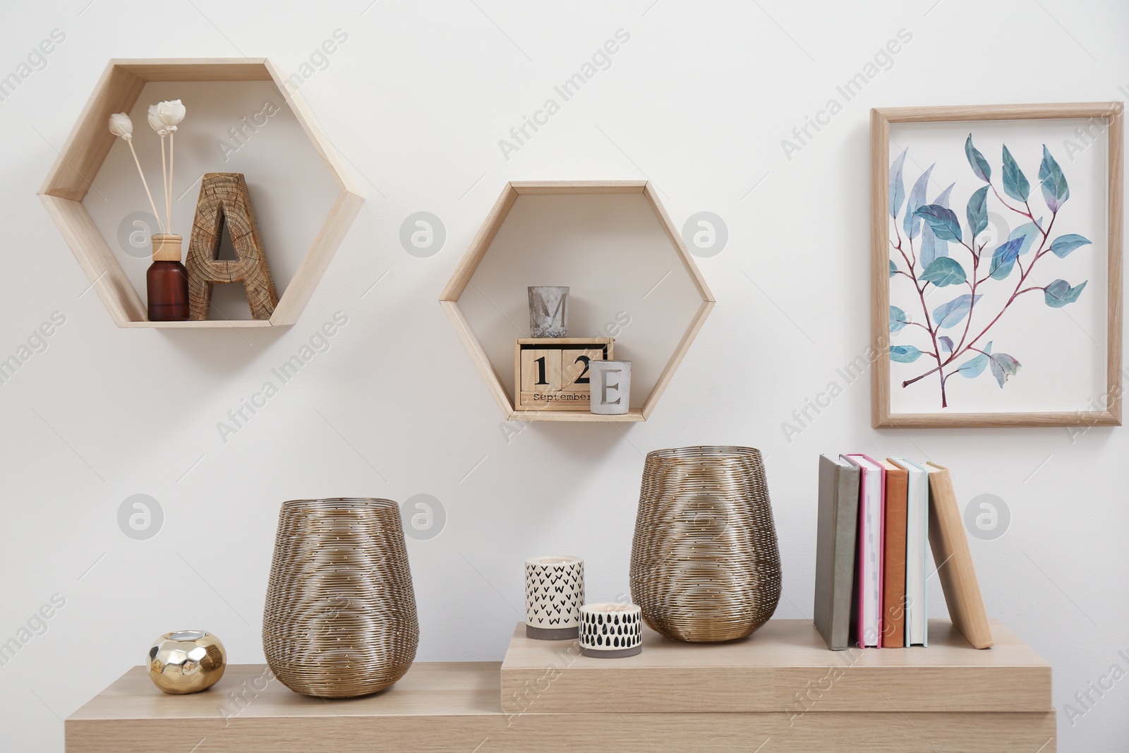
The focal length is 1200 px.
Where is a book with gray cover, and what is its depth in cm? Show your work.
Position in the image: (835, 550)
Edges: (831, 649), (838, 459)
Apparent size = √((838 - 831)² + (649 - 459)²) = 190 px
True size ≈ 20.3 cm
Depth = focal length · true size / apparent size = 1200 · 20.3 / 190 = 128.2 cm
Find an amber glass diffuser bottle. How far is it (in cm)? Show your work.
Position in the image: (167, 281)
Edges: (165, 235), (168, 321)
Apparent size = √((168 - 165)² + (321 - 235)²) = 86 px
True size ≈ 10.1 cm
Depth = focal length · true size / apparent size = 1200 · 10.1 / 86 = 140.9 cm
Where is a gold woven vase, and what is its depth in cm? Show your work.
Position in the image: (340, 598)
Edges: (340, 499), (340, 696)
Apparent size = 696 - 499 = 197 px
True size ≈ 20.5 cm
Depth = focal length · true size / apparent size = 1200 · 20.5 / 197 = 124.9 cm
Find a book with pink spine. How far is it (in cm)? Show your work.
Position in the image: (869, 550)
Edges: (867, 455), (867, 647)
Apparent size = 647 - 455 = 192 px
True size ≈ 20.5 cm
Depth = focal length · true size / apparent size = 1200 · 20.5 / 192 = 128.1 cm
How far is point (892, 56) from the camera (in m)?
1.468
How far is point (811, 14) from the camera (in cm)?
147.3
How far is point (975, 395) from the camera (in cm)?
146.2
